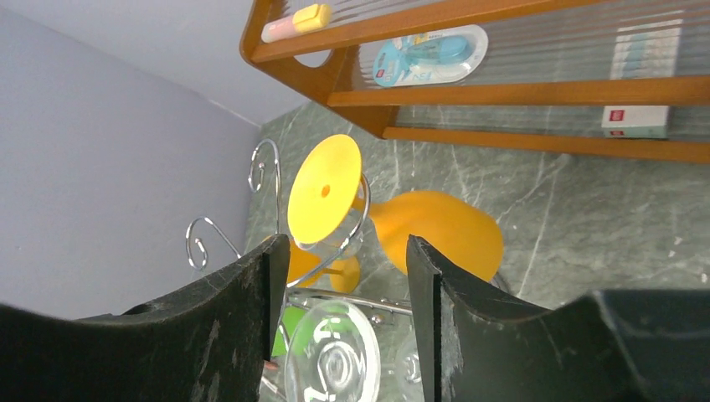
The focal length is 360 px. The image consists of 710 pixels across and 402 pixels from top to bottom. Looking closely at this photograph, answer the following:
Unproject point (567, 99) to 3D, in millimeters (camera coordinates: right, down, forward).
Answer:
(182, -89, 320)

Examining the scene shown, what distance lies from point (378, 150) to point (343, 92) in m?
0.171

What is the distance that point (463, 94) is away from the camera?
39.4 centimetres

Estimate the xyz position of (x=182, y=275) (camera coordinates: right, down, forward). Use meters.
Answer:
(-0.402, 0.170, 0.812)

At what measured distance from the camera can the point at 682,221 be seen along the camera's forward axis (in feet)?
1.206

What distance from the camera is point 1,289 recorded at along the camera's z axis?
594mm

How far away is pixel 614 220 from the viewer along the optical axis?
406mm

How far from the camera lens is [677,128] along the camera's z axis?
385 millimetres

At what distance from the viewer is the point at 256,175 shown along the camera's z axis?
3.122ft

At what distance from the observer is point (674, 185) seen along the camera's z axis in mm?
380

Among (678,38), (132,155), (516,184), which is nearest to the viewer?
(678,38)

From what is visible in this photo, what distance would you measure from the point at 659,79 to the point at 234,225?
2.847ft

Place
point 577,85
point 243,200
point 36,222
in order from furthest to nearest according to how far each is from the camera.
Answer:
1. point 243,200
2. point 36,222
3. point 577,85

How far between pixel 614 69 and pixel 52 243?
899mm

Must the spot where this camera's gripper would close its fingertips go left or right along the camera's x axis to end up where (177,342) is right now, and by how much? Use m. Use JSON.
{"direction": "left", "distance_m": 0.025}

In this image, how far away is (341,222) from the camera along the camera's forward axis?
0.210 metres

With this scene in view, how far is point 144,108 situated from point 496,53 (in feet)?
2.486

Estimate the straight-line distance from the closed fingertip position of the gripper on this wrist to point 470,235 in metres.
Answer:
0.163

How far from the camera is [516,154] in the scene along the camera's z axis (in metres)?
0.502

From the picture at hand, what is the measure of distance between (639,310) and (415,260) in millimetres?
90

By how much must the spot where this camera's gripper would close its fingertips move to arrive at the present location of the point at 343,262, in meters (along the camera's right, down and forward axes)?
(-0.027, 0.095, 0.507)

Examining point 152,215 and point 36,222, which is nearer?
point 36,222

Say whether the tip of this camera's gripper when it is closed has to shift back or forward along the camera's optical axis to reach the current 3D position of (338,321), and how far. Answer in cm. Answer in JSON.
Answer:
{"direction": "forward", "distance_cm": 4.5}

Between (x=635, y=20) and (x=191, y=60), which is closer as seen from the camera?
(x=635, y=20)

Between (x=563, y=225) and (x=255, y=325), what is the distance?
17.17 inches

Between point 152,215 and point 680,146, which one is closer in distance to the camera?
point 680,146

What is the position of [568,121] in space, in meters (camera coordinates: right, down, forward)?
(0.266, -0.101, 0.463)
